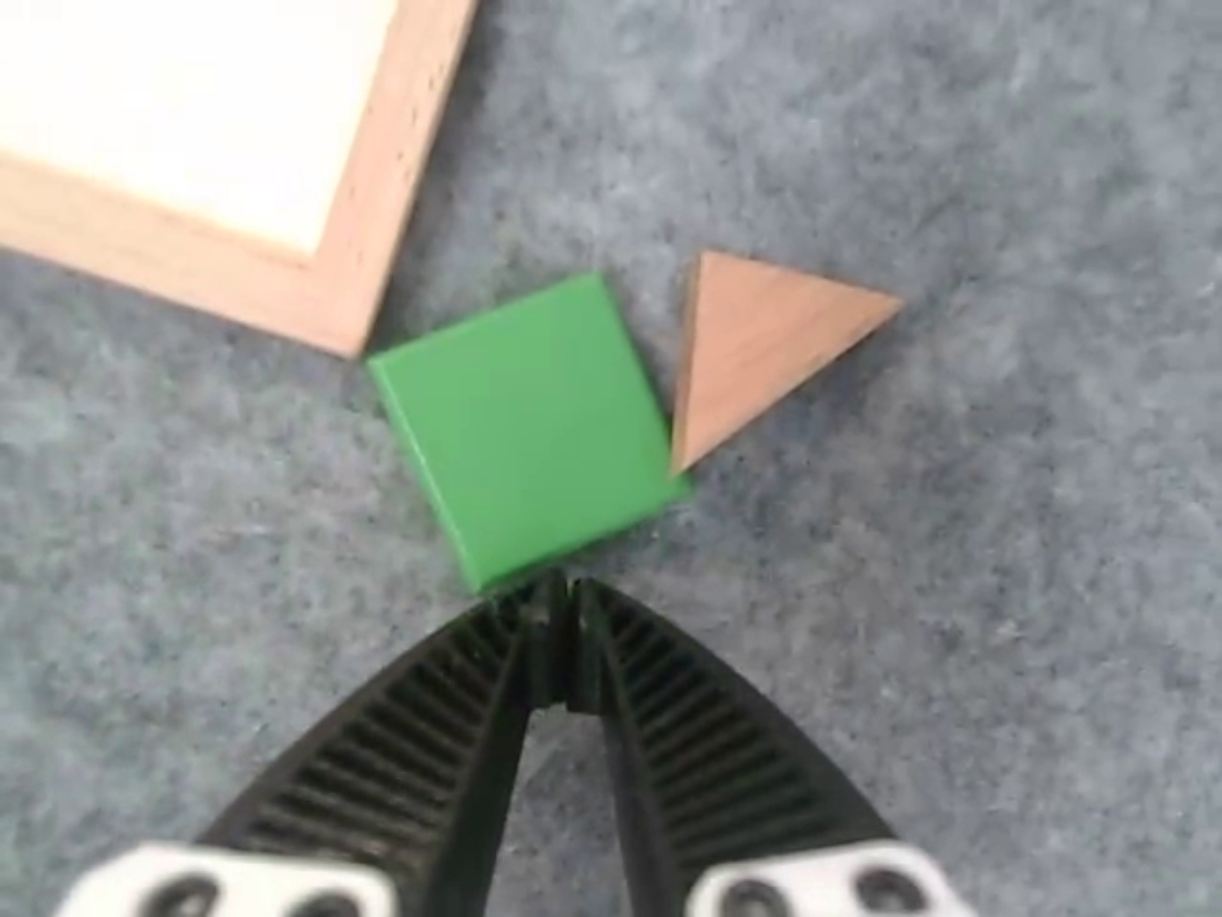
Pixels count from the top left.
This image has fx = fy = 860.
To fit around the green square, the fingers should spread 34 mm.
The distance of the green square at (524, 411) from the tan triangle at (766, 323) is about 38 mm.
